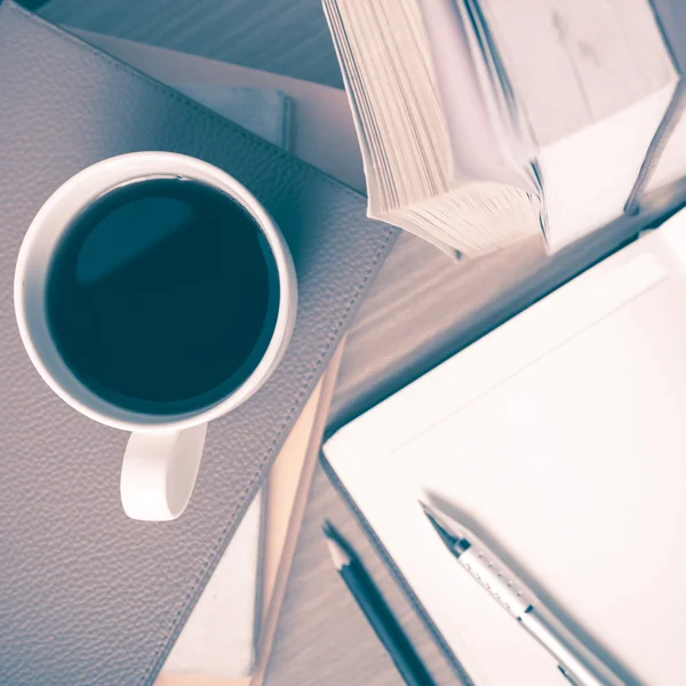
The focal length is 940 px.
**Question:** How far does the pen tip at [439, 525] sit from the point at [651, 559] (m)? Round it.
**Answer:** 0.07 meters

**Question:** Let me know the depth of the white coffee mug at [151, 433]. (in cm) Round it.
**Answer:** 28 centimeters

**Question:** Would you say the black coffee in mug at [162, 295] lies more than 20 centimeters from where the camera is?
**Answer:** yes

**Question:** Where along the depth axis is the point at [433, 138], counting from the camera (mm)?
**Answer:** 262 millimeters

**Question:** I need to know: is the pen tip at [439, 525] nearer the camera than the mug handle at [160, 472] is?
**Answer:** no

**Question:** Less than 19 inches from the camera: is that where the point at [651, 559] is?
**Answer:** yes

